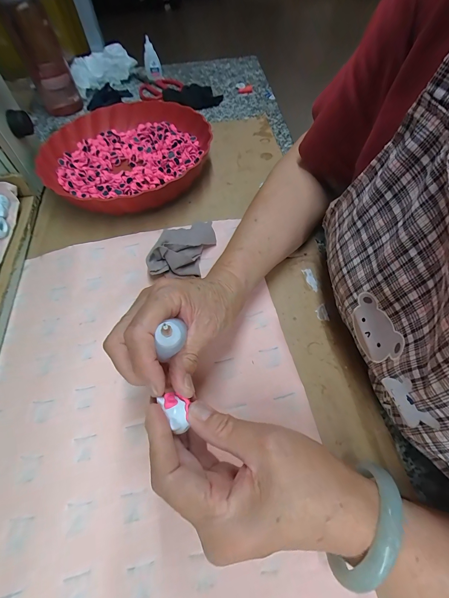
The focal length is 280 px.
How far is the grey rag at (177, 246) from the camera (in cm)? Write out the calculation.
Edge pixels: (154, 245), (215, 244)
True size: about 7.4 cm
Size in pixels = sqrt((215 - 154)^2 + (245 - 244)^2) = 61 px
Depth = focal length * true size / size in pixels = 280 * 7.4 / 61 = 34.0 cm
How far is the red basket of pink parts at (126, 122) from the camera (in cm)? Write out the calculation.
Edge pixels: (35, 169), (210, 148)
True size: about 26.3 cm
Size in pixels = sqrt((210 - 35)^2 + (169 - 148)^2) = 176 px
Depth = focal length * true size / size in pixels = 280 * 26.3 / 176 = 41.8 cm
